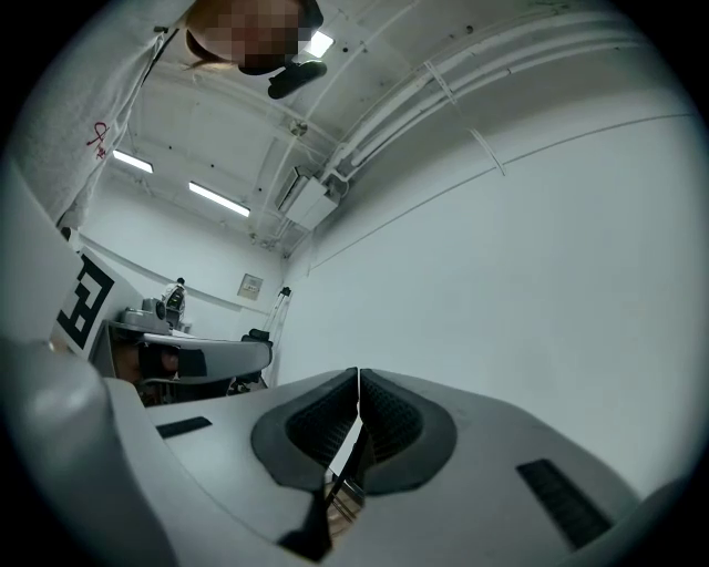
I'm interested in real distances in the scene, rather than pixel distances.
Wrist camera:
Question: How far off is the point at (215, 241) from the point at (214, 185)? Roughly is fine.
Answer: ~139 centimeters

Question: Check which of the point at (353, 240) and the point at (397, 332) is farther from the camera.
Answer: the point at (353, 240)

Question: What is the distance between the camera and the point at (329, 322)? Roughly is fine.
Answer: ~166 centimeters

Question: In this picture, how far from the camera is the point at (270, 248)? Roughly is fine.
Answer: ~409 centimeters

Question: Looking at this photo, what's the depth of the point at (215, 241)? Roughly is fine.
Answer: ~333 centimeters

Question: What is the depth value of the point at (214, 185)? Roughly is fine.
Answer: ~254 centimeters

